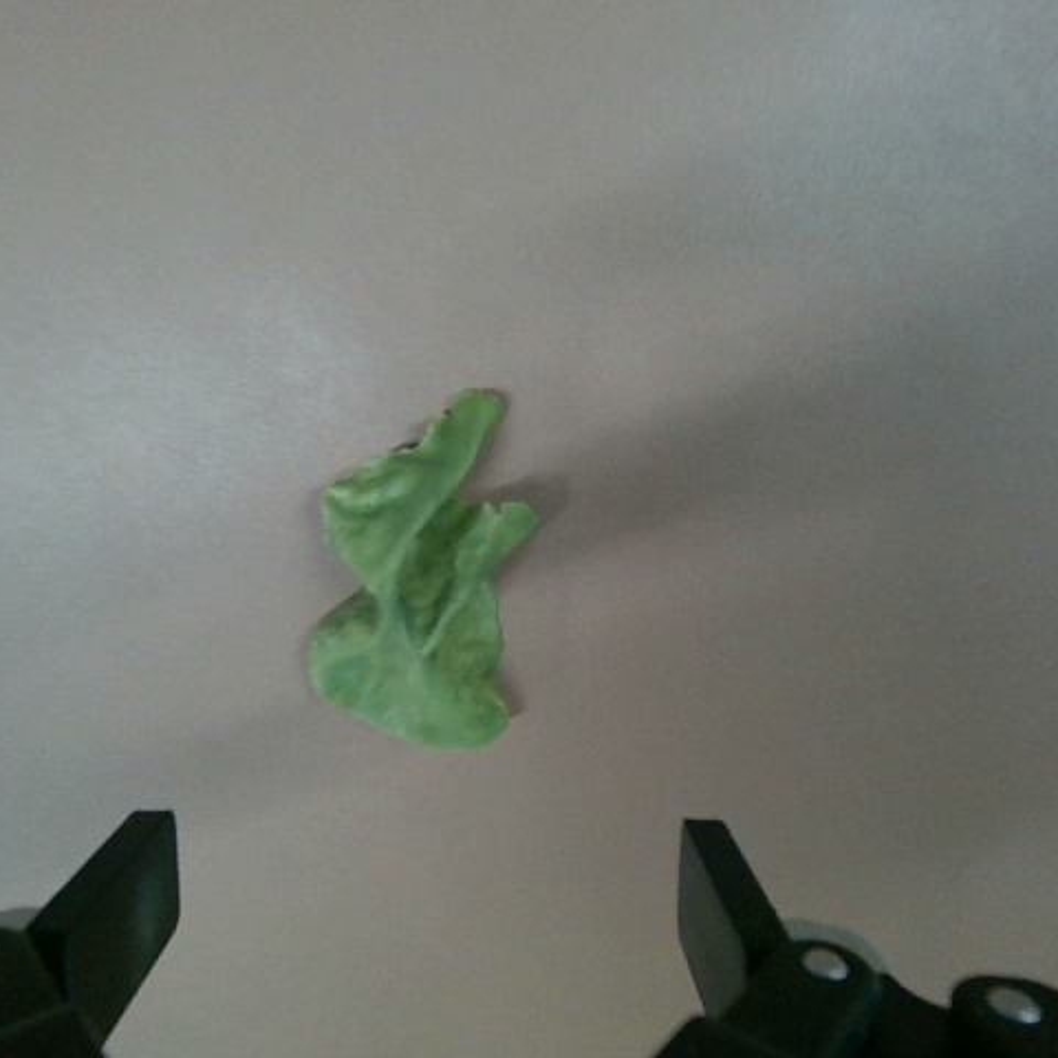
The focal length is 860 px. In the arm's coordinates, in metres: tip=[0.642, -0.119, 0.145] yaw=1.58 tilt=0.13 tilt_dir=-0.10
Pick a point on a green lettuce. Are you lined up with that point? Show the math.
Green lettuce: pixel (404, 651)
Where the gripper would land: (457, 637)
Gap right in the picture ≈ -0.017 m
Gap up in the picture ≈ 0.001 m
Picture right, in the arm's axes = (cos(yaw), sin(yaw)) = (cos(1.58), sin(1.58)) = (-0.009, 1.000)
Picture up, in the arm's axes = (-sin(yaw), cos(yaw)) = (-1.000, -0.009)
Move = gap right × picture right + gap up × picture up = -0.017 × (-0.009, 1.000) + 0.001 × (-1.000, -0.009) = (-0.001, -0.017) m
New position = tip + move = (0.642, -0.119) + (-0.001, -0.017) = (0.641, -0.136) m
Length of the move = √((-0.001)² + (-0.017)²) = 0.017 m
Lined up (within 0.02 m)? 0.017 < 0.02, so yes
